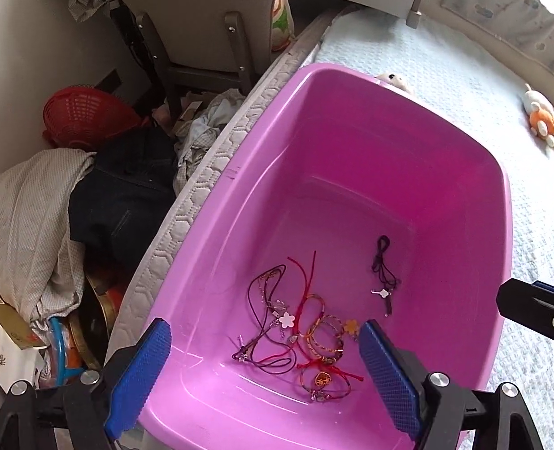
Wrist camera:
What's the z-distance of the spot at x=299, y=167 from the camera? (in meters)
0.366 m
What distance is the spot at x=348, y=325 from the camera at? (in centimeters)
33.1 cm
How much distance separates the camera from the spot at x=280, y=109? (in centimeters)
21.8 cm
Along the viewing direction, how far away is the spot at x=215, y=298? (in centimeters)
24.0 cm
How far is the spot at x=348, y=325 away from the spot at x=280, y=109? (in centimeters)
26.8 cm
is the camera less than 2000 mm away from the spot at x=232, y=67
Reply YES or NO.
YES
